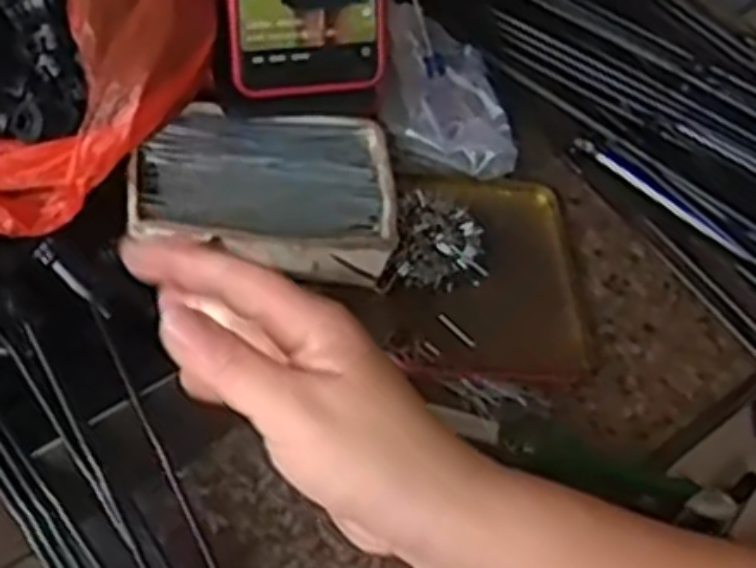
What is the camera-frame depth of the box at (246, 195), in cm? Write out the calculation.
Edges: (127, 179), (396, 206)
Actual size parallel to the image plane: about 13.4 cm
Size in the image = sqrt((396 - 127)^2 + (206 - 179)^2) = 270 px
Focal length: about 1020 px
Distance = focal length * actual size / size in the image = 1020 * 13.4 / 270 = 50.6 cm
